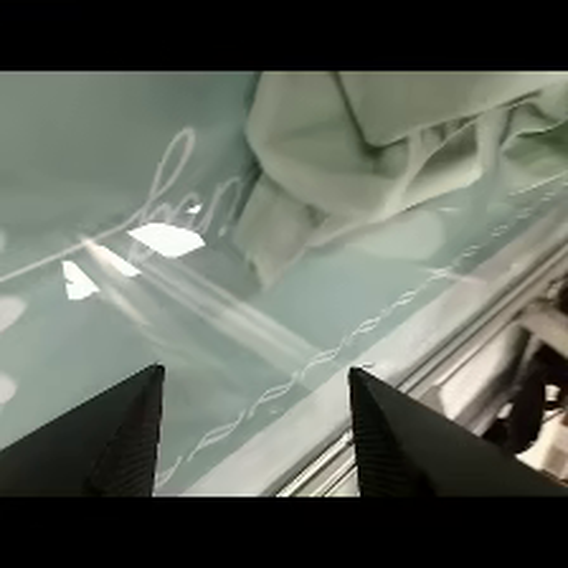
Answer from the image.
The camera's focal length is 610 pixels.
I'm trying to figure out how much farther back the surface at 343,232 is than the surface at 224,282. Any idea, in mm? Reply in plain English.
Depth-wise, the surface at 343,232 exceeds the surface at 224,282 by 41 millimeters.

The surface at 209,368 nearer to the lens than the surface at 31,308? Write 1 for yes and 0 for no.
0

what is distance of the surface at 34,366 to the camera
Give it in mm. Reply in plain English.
The surface at 34,366 has a depth from the camera of 179 millimeters.

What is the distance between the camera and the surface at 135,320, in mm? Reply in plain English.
The estimated depth of the surface at 135,320 from the camera is 202 millimeters.

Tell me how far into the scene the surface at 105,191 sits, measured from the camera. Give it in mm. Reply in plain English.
The picture puts the surface at 105,191 at a depth of 173 millimeters.

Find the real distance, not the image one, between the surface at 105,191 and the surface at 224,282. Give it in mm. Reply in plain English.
distance from the surface at 105,191 to the surface at 224,282 is roughly 66 millimeters

